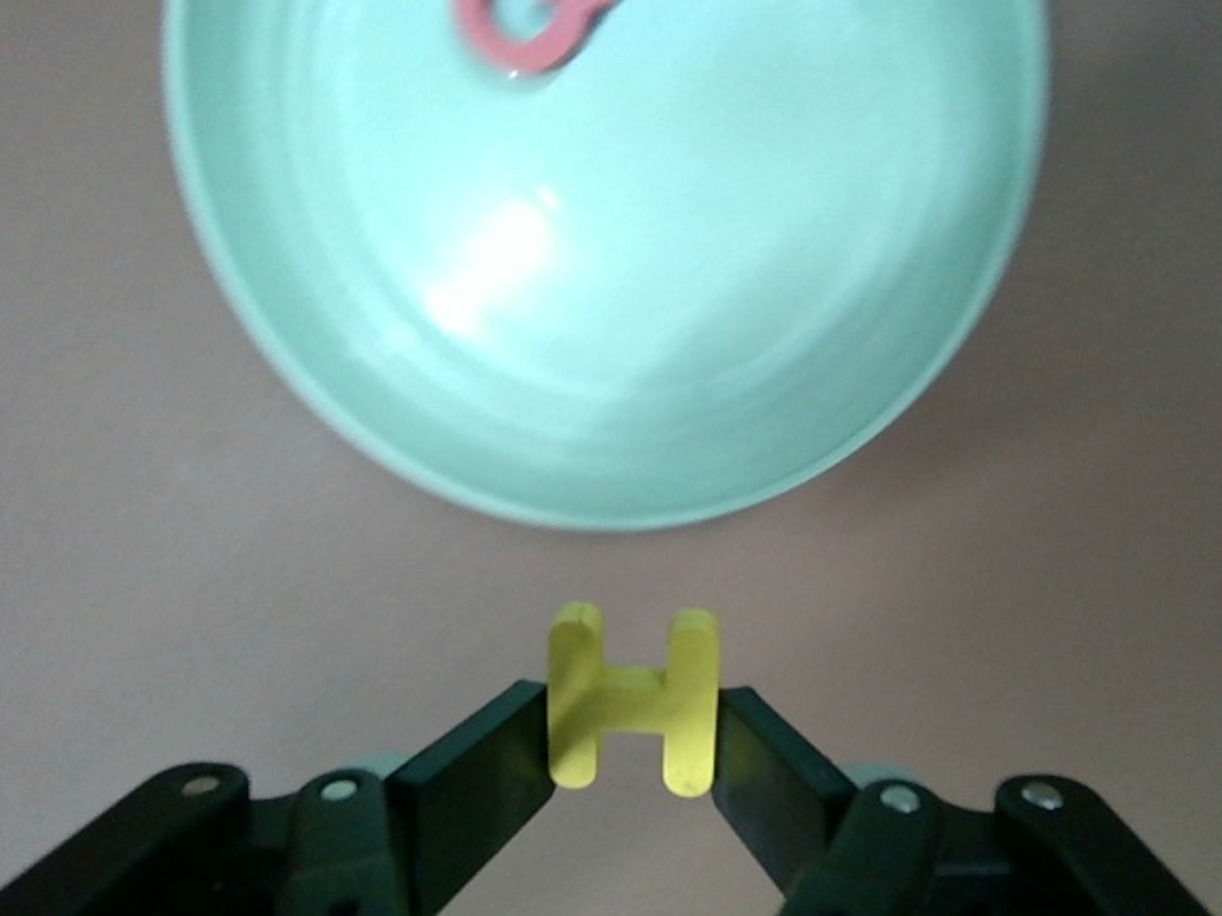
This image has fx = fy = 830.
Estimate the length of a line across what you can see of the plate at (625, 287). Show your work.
Real span: about 19.5 cm
Edges: (192, 217), (1021, 217)
Apparent span = 1021 - 192 = 829 px
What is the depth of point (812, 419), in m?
0.217
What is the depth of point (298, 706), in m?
0.267
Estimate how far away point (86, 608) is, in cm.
25.9
